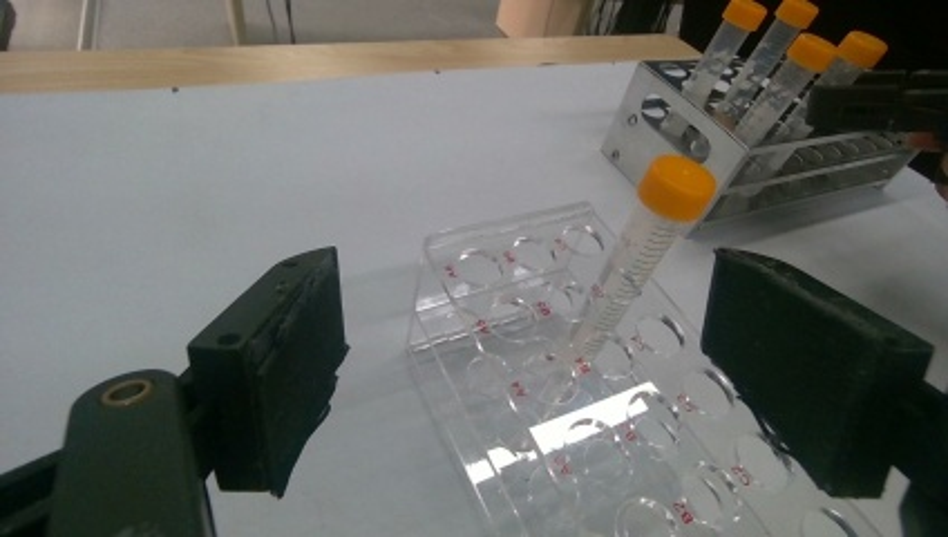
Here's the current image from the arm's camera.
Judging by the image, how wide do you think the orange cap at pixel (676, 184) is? Best guess: 0.7 inches.
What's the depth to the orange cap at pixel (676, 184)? Close to 5.6 inches.
